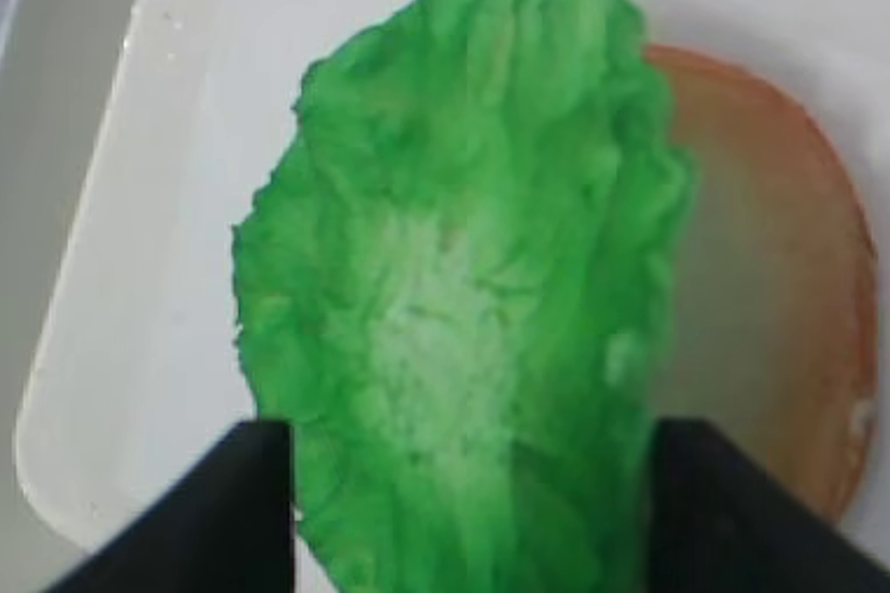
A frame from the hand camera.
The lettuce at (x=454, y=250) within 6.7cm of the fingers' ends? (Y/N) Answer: Y
